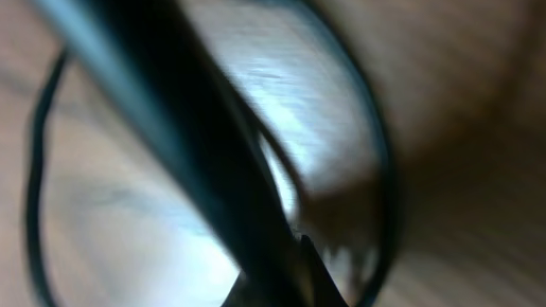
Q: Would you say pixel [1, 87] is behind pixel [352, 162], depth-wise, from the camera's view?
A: yes
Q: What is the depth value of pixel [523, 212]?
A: That's 0.084 m.
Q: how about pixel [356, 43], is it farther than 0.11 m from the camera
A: no
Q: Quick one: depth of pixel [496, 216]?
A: 0.086 m from the camera.
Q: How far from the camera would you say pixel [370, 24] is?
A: About 0.082 m.
